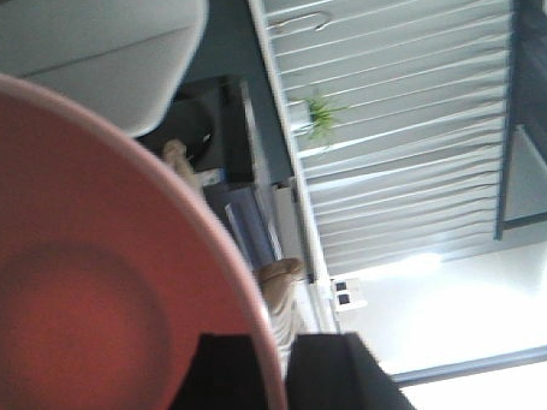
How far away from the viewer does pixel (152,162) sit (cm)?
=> ~10.3 cm
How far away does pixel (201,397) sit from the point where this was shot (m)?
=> ~0.092 m
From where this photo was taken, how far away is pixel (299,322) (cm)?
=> ~183.2 cm
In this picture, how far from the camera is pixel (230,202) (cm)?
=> ~177.0 cm
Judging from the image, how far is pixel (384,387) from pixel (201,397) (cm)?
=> ~2.8 cm
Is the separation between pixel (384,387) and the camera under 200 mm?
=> yes
